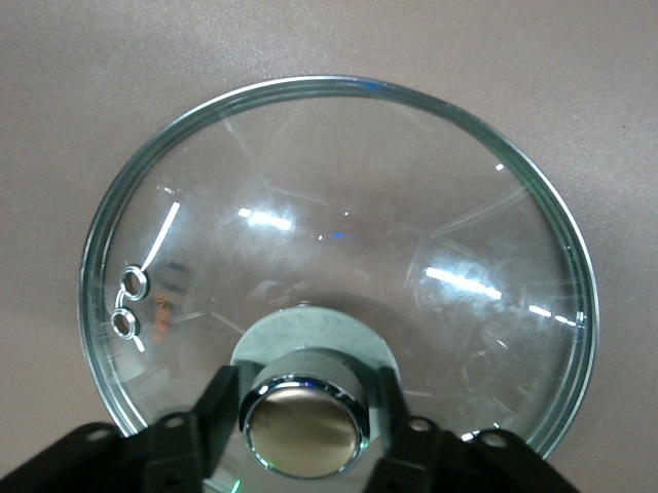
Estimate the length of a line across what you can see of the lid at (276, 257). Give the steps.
Actual size: about 23.4 cm
Edges: (86, 247), (592, 274)
Size in pixels = sqrt((592 - 86)^2 + (274 - 247)^2) = 507 px
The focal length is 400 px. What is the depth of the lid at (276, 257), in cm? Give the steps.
Depth = focal length * actual size / size in pixels = 400 * 23.4 / 507 = 18.5 cm
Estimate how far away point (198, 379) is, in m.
0.205
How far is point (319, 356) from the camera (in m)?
0.142
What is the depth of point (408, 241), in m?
0.179
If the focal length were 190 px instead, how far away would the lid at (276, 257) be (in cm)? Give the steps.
Depth = focal length * actual size / size in pixels = 190 * 23.4 / 507 = 8.8 cm
